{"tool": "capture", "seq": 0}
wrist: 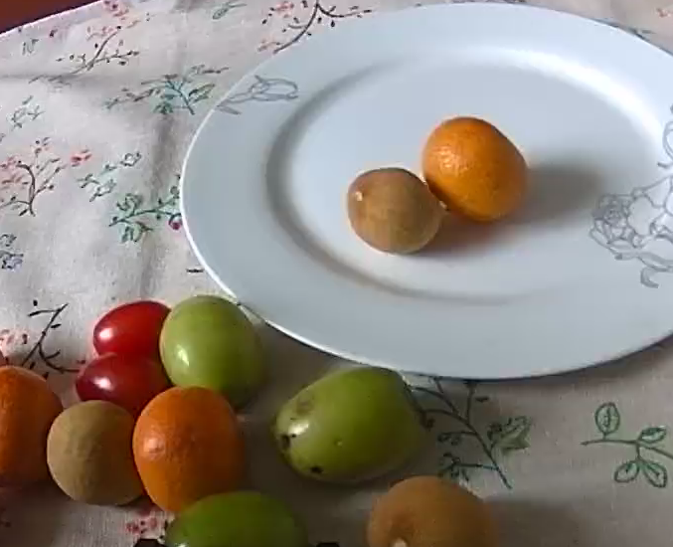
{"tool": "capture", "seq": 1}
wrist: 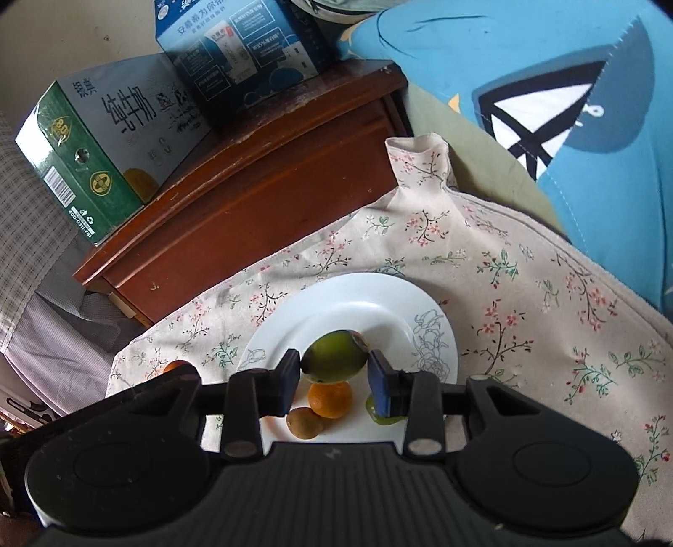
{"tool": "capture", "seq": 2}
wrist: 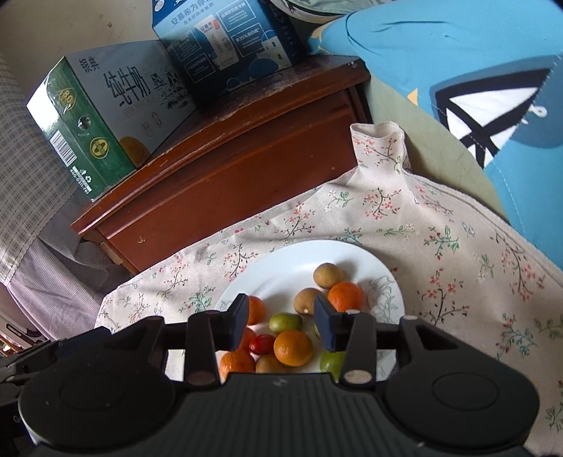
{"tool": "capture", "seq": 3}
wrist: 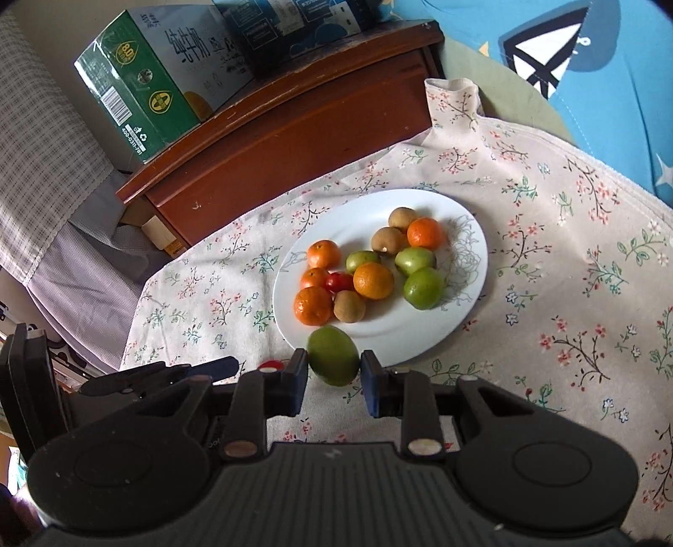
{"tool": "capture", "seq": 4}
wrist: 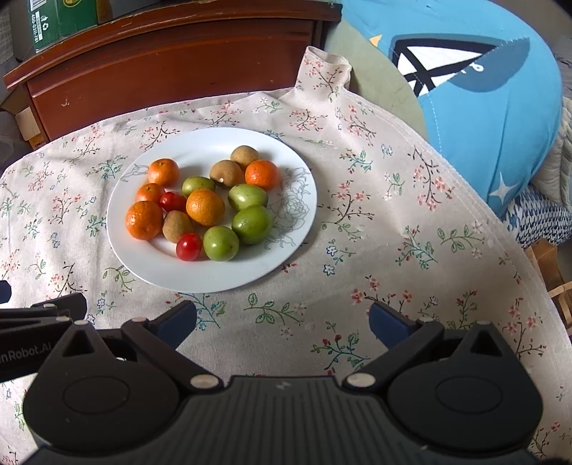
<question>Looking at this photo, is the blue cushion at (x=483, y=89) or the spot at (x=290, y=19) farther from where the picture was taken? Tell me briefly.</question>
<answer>The spot at (x=290, y=19), I'd say.</answer>
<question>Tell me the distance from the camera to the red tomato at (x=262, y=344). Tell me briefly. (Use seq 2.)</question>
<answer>21.9 centimetres, roughly.</answer>
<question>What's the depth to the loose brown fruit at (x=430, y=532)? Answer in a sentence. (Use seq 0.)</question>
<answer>The camera is 14.3 centimetres from the loose brown fruit at (x=430, y=532).</answer>
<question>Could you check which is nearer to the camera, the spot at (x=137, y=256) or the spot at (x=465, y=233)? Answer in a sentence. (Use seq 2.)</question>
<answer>The spot at (x=465, y=233) is nearer the lens.</answer>
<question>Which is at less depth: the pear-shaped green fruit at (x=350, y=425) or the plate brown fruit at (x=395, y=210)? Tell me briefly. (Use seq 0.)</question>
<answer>The pear-shaped green fruit, I think.</answer>
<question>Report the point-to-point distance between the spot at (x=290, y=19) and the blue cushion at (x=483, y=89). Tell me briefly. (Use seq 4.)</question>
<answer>About 26.7 centimetres, straight-line.</answer>
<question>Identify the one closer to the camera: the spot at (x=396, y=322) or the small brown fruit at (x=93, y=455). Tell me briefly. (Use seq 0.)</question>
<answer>Going with the small brown fruit at (x=93, y=455).</answer>
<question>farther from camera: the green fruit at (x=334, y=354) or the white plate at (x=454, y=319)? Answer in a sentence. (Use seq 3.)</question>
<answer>I think the white plate.</answer>
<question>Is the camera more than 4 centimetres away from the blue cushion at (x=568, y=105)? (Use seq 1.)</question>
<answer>yes</answer>
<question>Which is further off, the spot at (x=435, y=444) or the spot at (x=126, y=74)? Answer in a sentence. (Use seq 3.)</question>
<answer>The spot at (x=126, y=74), it's more distant.</answer>
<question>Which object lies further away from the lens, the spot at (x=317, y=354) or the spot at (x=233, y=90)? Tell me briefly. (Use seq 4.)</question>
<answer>The spot at (x=233, y=90).</answer>
